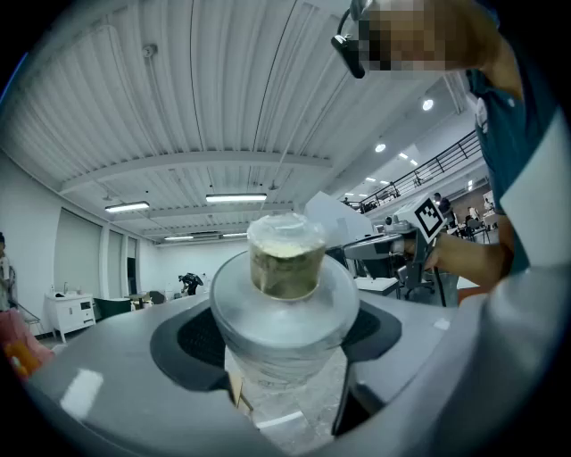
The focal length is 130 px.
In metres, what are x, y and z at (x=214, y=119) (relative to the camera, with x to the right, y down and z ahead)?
(-0.772, -1.272, 1.210)

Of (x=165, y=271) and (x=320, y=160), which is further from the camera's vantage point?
(x=165, y=271)

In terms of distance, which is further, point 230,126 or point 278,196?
point 278,196

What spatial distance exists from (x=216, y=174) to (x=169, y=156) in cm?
85.7

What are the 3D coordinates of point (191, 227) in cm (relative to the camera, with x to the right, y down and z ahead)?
(-339.8, -8.5, 455.9)

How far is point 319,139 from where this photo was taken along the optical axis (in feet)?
5.80

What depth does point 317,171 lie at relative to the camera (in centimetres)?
253.3

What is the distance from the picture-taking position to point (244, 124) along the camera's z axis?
4.528 ft

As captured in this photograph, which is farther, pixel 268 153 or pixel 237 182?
pixel 237 182

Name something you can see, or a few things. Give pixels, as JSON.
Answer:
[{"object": "container", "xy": [285, 269]}]

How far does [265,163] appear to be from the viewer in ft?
6.18

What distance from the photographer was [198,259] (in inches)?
203.81

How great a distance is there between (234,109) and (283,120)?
0.60 m

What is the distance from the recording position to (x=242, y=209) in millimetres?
3579

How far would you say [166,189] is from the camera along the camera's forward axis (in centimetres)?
220.8

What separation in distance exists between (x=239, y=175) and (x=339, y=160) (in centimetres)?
179.4

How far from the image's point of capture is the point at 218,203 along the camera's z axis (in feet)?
10.77

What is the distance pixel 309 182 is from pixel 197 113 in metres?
2.43
